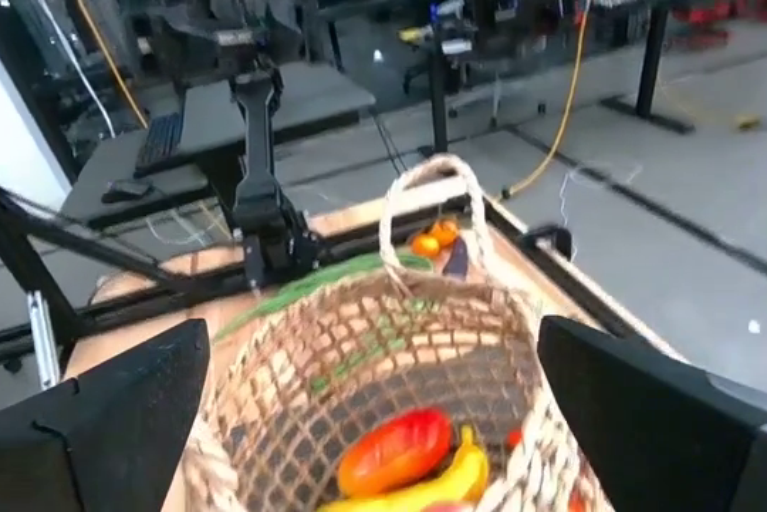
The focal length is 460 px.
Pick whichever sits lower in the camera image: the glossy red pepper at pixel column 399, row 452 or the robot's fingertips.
the glossy red pepper at pixel column 399, row 452
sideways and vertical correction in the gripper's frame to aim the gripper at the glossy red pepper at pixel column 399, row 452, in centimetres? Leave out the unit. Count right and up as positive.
(4.3, -24.5)
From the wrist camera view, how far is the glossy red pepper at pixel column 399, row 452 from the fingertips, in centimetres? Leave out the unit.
33.1
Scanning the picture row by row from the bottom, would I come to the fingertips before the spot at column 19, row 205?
yes
